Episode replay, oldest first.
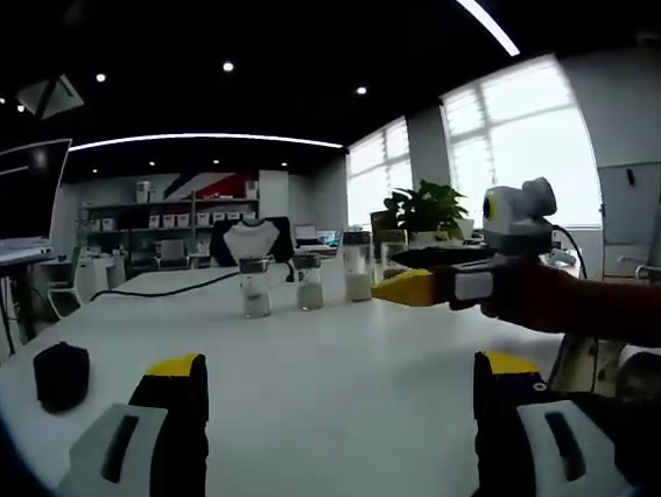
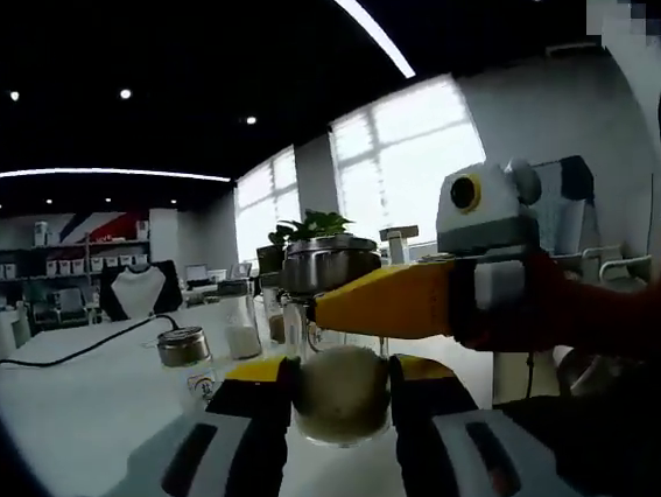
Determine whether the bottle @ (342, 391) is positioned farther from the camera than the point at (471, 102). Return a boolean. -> false
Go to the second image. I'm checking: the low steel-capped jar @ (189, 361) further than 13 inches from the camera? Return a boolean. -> false
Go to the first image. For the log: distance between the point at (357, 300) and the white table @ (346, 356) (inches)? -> Close to 8.2 inches.
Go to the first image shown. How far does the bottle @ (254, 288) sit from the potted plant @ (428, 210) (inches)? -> About 34.0 inches apart.
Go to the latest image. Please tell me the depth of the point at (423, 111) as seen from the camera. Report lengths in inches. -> The camera is 86.6 inches from the point at (423, 111).
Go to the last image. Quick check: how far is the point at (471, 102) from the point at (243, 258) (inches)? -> My estimate is 163.8 inches.
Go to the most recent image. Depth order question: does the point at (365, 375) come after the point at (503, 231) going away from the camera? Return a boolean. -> false
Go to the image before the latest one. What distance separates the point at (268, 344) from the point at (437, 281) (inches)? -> The distance is about 7.4 inches.
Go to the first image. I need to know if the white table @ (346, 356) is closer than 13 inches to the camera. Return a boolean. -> true
